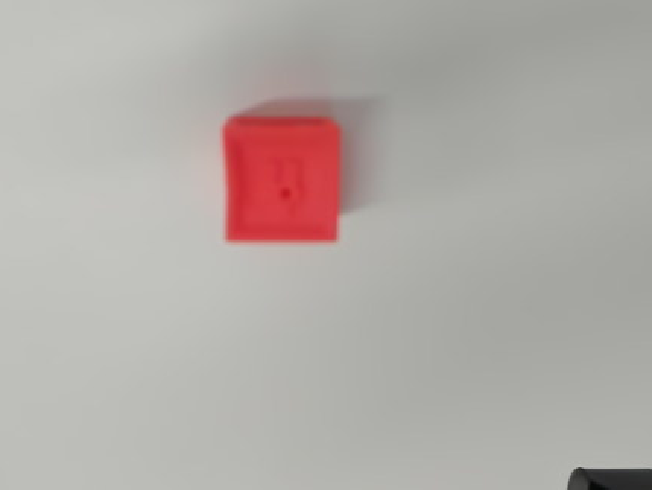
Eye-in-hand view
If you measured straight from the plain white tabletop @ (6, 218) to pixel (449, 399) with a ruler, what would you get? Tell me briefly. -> Close to 267 mm.
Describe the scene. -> A single block with a faint marking on its top face sits on a plain, pale surface. The image is slightly blurry, with soft shadows around the block. A dark object pokes into the bottom right corner.
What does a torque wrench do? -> It tightens a fastener to a specific torque.
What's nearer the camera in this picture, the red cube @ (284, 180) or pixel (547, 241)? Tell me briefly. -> Closer: the red cube @ (284, 180)
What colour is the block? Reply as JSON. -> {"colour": "red"}
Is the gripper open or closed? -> It can't be determined, as only a dark part at the bottom right corner is visible.
